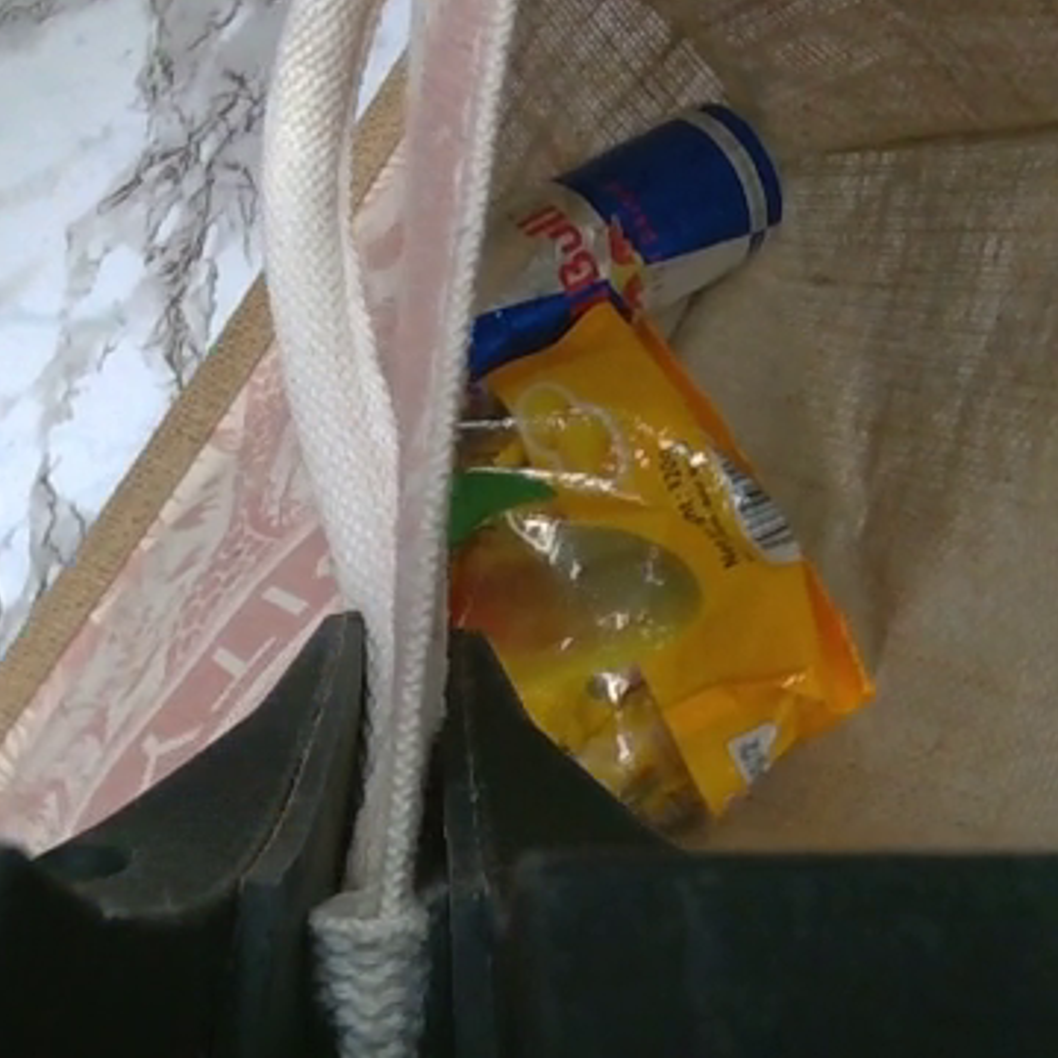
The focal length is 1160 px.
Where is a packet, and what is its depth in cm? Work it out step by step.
Pixel: (650, 606)
Edge pixels: (483, 383), (771, 761)
Span in the image = √((771 - 483)² + (761 - 383)²) = 475 px
Actual span ≈ 12.4 cm
Depth = focal length × actual span / span in the image = 1160 × 12.4 / 475 = 30.3 cm
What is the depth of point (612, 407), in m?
0.312
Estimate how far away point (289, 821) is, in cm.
8.6
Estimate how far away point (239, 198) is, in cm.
43.8
